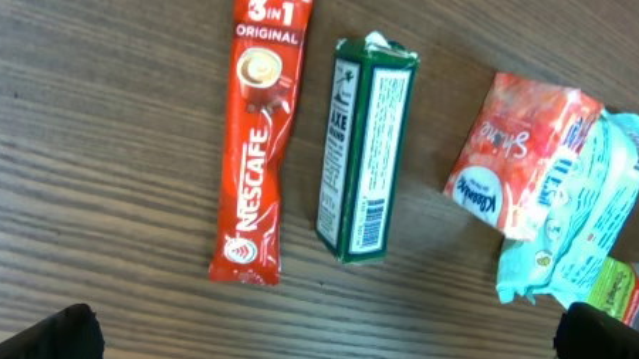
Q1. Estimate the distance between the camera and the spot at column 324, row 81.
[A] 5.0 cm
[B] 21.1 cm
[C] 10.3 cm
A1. [B]

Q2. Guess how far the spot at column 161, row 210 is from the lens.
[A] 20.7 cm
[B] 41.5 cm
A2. [A]

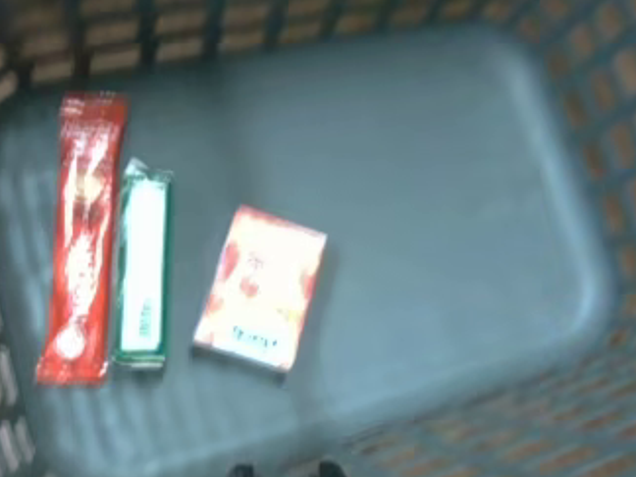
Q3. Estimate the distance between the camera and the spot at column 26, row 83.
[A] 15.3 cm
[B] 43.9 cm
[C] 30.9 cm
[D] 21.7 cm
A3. [C]

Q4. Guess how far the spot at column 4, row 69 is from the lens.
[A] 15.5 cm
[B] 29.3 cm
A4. [B]

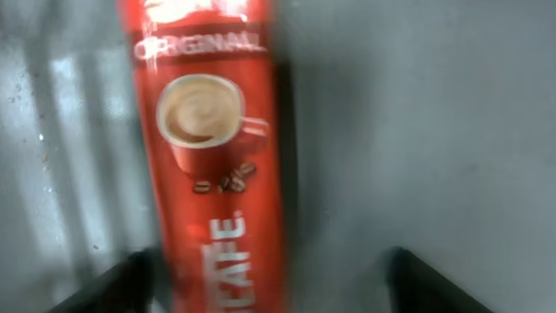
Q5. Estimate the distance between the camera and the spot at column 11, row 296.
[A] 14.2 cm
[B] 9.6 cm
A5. [B]

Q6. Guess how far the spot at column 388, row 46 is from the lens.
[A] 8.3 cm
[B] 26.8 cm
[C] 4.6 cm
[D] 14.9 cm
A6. [A]

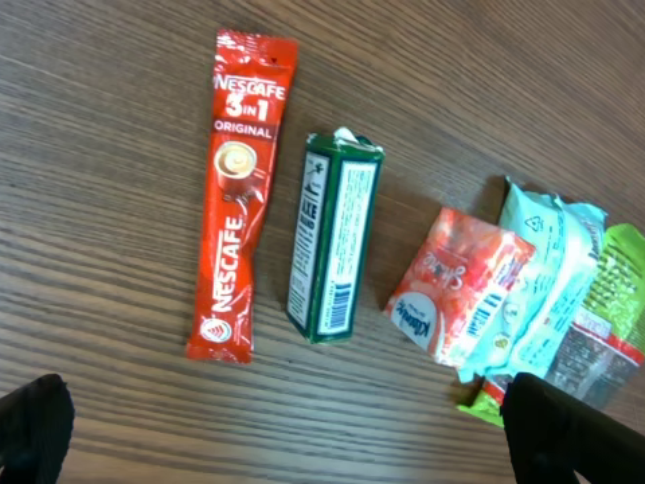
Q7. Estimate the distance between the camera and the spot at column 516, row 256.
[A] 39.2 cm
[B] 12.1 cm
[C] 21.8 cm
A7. [C]

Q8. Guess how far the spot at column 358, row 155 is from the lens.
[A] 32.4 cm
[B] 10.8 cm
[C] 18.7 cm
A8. [C]

